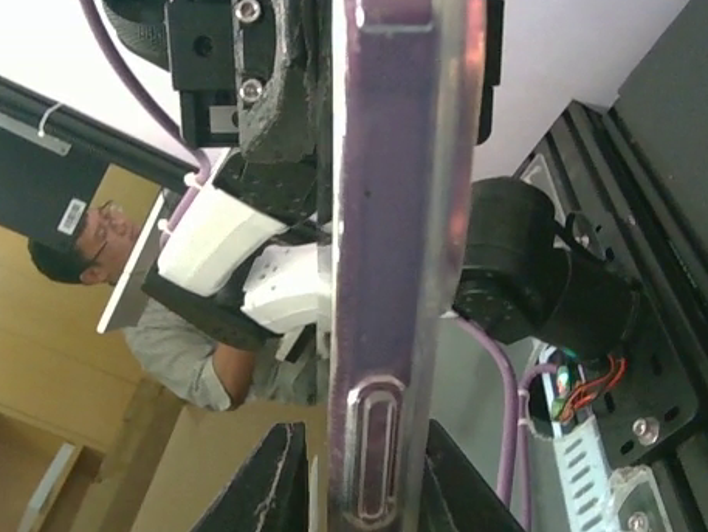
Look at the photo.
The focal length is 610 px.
how much behind the spot at [688, 213] is the spot at [177, 472]
(in inches) A rough figure will do. Number only. 102
Could you estimate how far the spot at [186, 211] is from the camera (inches)? A rough figure will do. Number only. 18
Give an estimate of the distance between the spot at [186, 211] and the spot at [419, 295]. (in inches) A rough figure will do. Number only. 17
Depth ordering question: the spot at [419, 295] in front of the spot at [516, 96] relative to the camera? Yes.
Distance between the spot at [688, 213] and the spot at [67, 73] please
(in inches) A rough figure will do. Number only. 25
